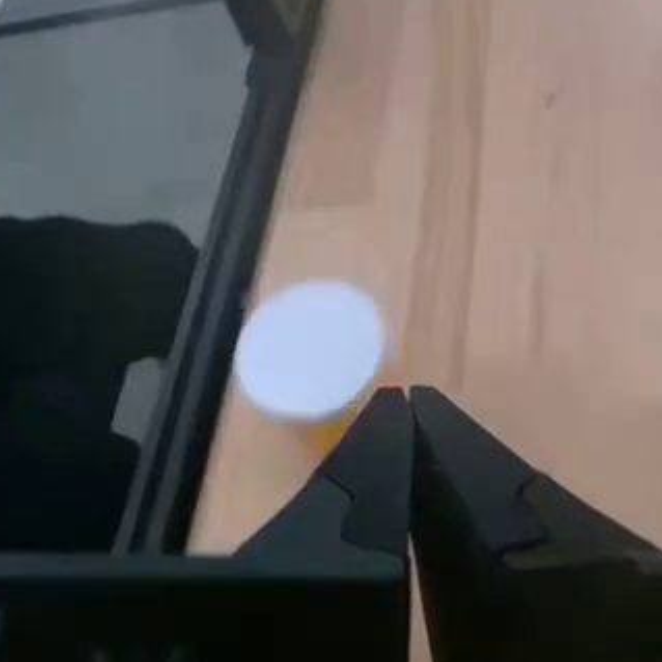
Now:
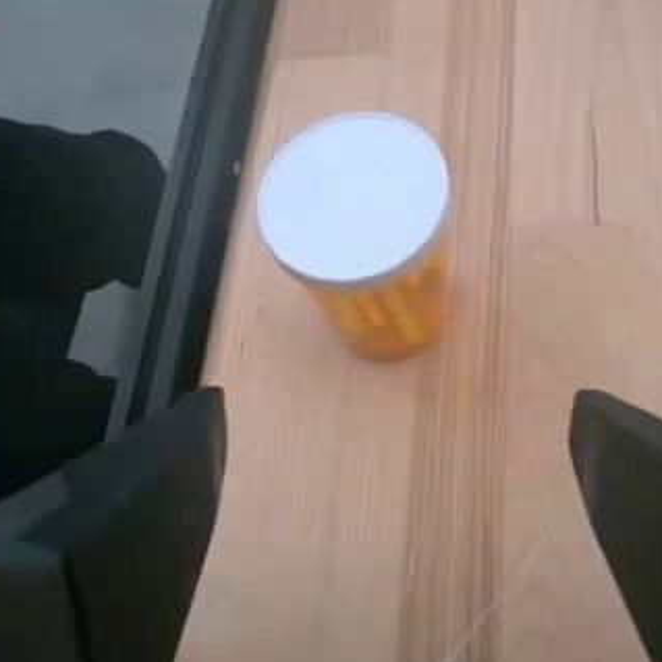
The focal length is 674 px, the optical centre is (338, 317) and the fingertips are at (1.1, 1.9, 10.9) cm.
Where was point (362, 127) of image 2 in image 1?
[322, 295]
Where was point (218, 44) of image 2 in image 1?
[239, 176]
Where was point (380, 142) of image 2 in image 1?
[333, 311]
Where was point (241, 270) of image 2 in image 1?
[240, 388]
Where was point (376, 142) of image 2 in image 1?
[330, 310]
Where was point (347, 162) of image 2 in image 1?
[308, 324]
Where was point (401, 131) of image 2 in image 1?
[352, 300]
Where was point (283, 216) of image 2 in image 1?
[256, 364]
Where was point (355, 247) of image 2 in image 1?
[309, 393]
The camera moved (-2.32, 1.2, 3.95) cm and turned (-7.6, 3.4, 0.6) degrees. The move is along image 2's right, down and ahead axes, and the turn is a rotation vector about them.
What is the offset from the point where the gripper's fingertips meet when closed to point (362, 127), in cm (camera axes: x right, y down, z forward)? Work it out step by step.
Same point in image 1: (322, 295)
Lens distortion: small
Corrected for the turn = (322, 295) rotated by (7.6, -3.4, -0.6) degrees = (281, 205)
Shift in x = 281 - 362 = -81 px
Pixels from centre = 281 - 338 = -57 px
Depth = (focal length × move right - pixels from centre × move ahead) / shift = (674 × (-2.32) - (-57) × 3.95) / (-81) = (-1563.68 - (-225.15)) / (-81) = -1338.53 / (-81) = 16.5 cm
Right of the camera = (x - centre x) × depth / focal length = (362 - 338) × 16.5 / 674 = 0.6 cm
Down from the camera = (y - centre y) × depth / focal length = (127 - 317) × 16.5 / 674 = -4.7 cm
Offset = (right, down, depth) - fingertips = (0.6, -4.7, 16.5) - (1.1, 1.9, 10.9) = (-0.5, -6.6, 5.6) cm
Between the fingers? no
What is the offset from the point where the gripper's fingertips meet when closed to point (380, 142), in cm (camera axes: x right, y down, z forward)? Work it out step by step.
Same point in image 1: (333, 311)
Lens distortion: small
Corrected for the turn = (333, 311) rotated by (7.6, -3.4, -0.6) degrees = (292, 221)
Shift in x = 292 - 380 = -88 px
Pixels from centre = 292 - 338 = -46 px
Depth = (focal length × move right - pixels from centre × move ahead) / shift = (674 × (-2.32) - (-46) × 3.95) / (-88) = (-1563.68 - (-181.7)) / (-88) = -1381.98 / (-88) = 15.7 cm
Right of the camera = (x - centre x) × depth / focal length = (380 - 338) × 15.7 / 674 = 1.0 cm
Down from the camera = (y - centre y) × depth / focal length = (142 - 317) × 15.7 / 674 = -4.1 cm
Offset = (right, down, depth) - fingertips = (1.0, -4.1, 15.7) - (1.1, 1.9, 10.9) = (-0.1, -6.0, 4.8) cm
Between the fingers? no
